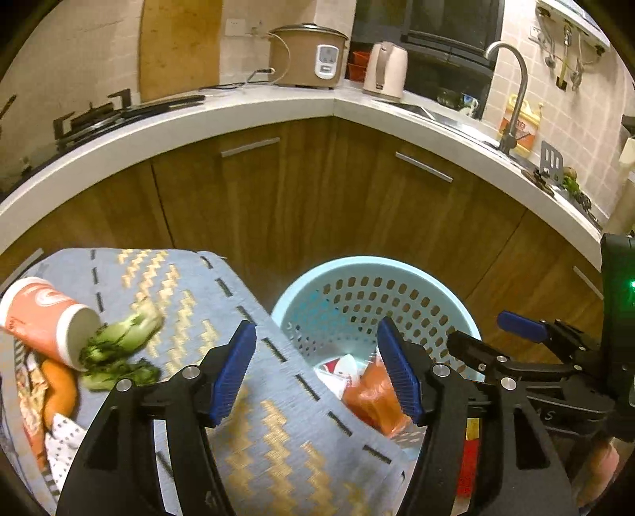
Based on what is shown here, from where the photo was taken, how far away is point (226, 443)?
4.56 inches

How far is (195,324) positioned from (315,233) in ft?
2.22

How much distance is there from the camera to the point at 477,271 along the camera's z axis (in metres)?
0.50

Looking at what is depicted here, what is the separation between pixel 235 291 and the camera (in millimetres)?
219

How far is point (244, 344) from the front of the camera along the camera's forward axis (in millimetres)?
99

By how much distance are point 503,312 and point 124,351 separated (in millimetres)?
324

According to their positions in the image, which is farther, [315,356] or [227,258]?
[227,258]

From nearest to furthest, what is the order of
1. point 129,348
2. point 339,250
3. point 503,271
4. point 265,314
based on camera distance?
point 129,348
point 265,314
point 503,271
point 339,250

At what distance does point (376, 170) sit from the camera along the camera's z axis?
0.56 metres

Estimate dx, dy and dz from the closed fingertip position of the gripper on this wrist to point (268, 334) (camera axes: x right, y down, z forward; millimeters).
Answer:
(-40, 24, 64)

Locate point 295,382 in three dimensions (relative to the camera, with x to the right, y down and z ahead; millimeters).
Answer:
(-17, 89, 168)

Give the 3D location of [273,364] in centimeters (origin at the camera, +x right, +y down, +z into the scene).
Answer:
(-3.3, 7.7, 17.3)

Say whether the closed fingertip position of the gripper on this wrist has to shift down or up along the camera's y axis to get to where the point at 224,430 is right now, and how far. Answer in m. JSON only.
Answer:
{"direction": "down", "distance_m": 0.073}

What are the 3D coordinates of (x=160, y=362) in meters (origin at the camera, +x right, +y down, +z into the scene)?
(-0.117, 0.074, 0.144)

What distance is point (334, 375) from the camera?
344 millimetres

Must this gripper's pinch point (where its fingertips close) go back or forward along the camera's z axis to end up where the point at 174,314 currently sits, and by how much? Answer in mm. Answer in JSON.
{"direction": "forward", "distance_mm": 46}

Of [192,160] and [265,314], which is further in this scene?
[192,160]

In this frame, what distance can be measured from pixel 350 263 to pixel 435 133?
33.3 centimetres

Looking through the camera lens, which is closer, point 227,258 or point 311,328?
point 311,328

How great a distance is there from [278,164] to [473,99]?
0.86 metres

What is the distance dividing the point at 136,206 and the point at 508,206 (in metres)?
0.69

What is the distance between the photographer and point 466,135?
0.47 meters

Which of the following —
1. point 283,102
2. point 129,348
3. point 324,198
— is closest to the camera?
point 129,348

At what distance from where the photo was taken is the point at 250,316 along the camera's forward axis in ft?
0.67

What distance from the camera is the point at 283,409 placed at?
0.14 metres

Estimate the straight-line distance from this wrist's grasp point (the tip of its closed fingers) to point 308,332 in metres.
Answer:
0.24

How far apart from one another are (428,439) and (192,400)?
0.231 feet
